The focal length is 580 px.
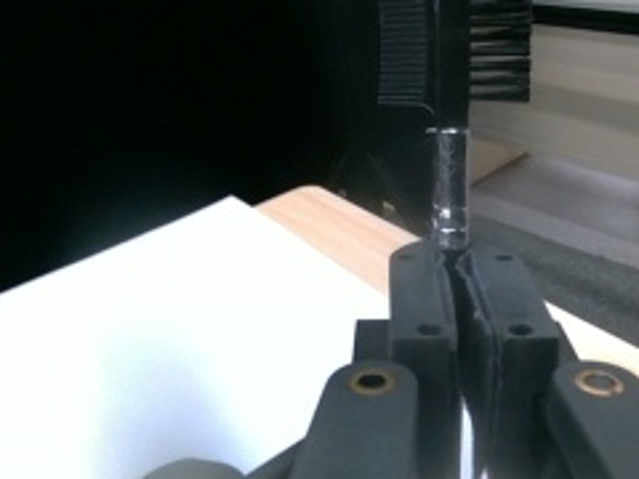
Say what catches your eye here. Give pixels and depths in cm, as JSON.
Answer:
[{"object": "black brush", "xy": [448, 97], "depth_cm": 9.6}]

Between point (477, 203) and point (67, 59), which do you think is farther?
point (477, 203)

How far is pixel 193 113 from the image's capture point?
1.291 metres

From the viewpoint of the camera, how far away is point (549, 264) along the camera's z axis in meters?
1.594

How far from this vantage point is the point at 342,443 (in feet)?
0.196

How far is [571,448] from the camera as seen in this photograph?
0.061 metres

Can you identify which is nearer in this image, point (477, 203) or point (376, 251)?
point (376, 251)

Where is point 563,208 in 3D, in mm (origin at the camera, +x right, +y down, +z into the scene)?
(784, -100, 1779)

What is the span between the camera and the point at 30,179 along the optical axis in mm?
1138

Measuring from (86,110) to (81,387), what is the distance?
842 mm

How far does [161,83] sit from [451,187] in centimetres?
121.5

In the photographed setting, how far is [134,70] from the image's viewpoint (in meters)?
1.190

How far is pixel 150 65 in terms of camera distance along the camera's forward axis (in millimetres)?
1205

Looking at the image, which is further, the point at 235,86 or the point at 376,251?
the point at 235,86

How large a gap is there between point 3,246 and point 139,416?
2.853ft

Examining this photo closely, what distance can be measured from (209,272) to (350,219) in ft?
0.544

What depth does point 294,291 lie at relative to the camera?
498 mm

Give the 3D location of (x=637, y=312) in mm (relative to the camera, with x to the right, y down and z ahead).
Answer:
(800, 184, 1358)
